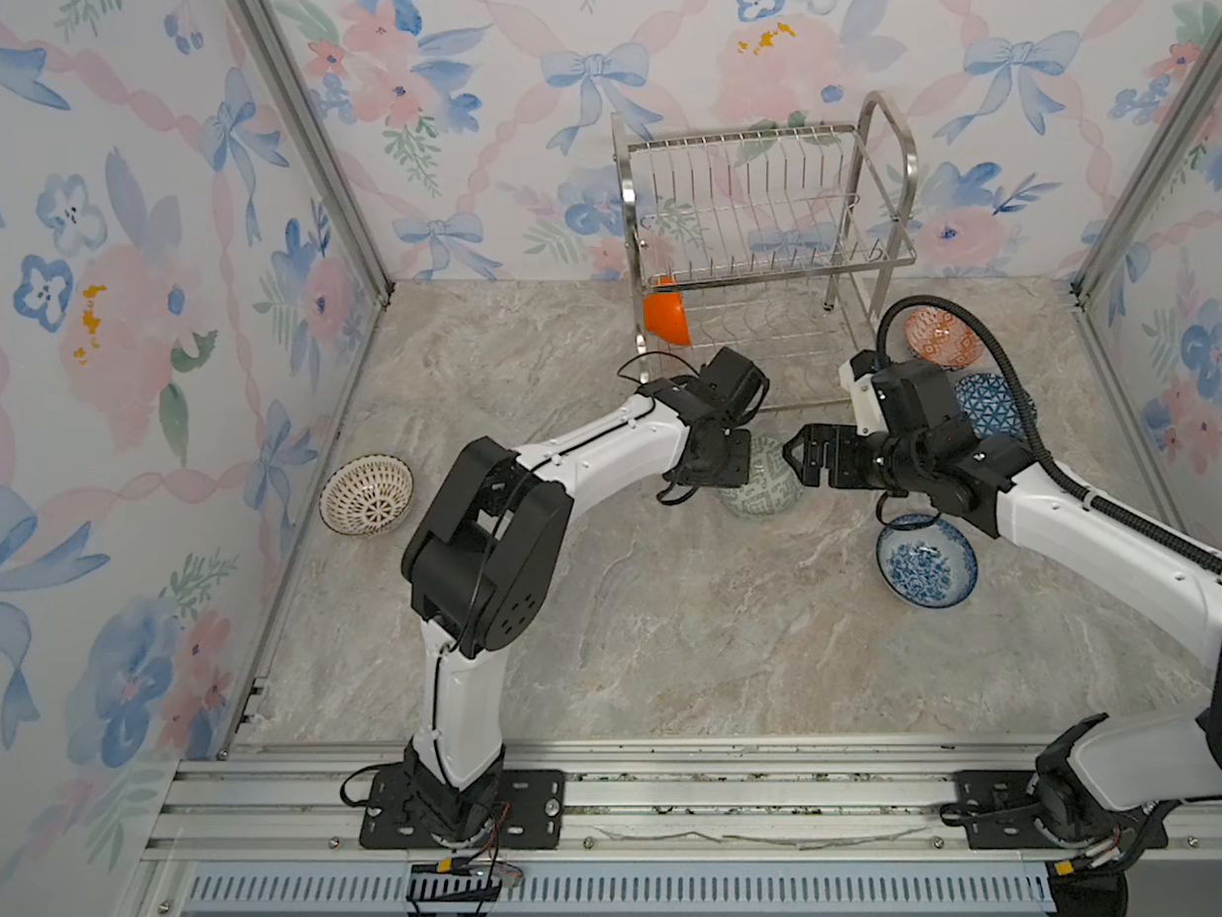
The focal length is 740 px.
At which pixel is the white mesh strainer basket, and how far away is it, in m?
(365, 494), 0.967 m
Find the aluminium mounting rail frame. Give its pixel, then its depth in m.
(643, 841), 0.743 m
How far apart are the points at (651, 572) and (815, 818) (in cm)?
31.7
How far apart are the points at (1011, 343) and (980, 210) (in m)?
0.213
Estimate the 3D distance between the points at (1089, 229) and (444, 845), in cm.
120.2
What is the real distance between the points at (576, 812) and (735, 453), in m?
0.411
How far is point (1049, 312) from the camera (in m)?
1.192
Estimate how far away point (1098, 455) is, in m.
1.025
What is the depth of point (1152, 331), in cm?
109.3
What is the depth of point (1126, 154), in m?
1.058
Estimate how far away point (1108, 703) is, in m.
0.826
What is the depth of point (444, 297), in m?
1.217
